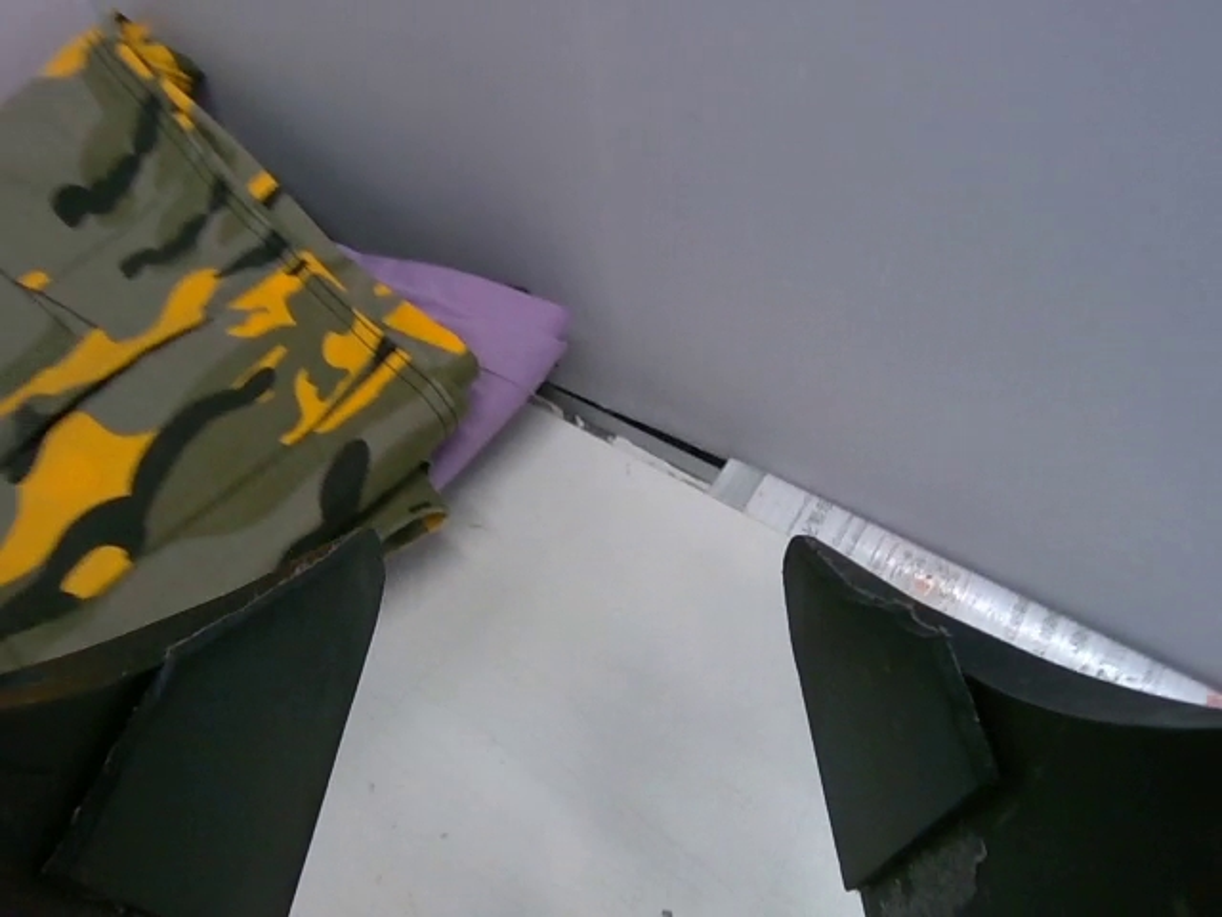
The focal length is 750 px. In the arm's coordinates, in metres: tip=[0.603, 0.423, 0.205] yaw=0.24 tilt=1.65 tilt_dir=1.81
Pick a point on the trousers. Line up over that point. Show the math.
Trousers: pixel (172, 383)
Spot straight below the gripper: (631, 843)
Gap right in the picture ≈ -0.203 m
Gap up in the picture ≈ 0.169 m
Picture right, in the arm's axes = (cos(yaw), sin(yaw)) = (cos(0.24), sin(0.24)) = (0.971, 0.238)
Picture up, in the arm's axes = (-sin(yaw), cos(yaw)) = (-0.238, 0.971)
Move = gap right × picture right + gap up × picture up = -0.203 × (0.971, 0.238) + 0.169 × (-0.238, 0.971) = (-0.237, 0.116) m
Target = tip + move = (0.603, 0.423) + (-0.237, 0.116) = (0.366, 0.539) m
Length of the move = √((-0.237)² + 0.116²) = 0.264 m
Already lined up (within 0.02 m)? 0.264 ≥ 0.02, so no
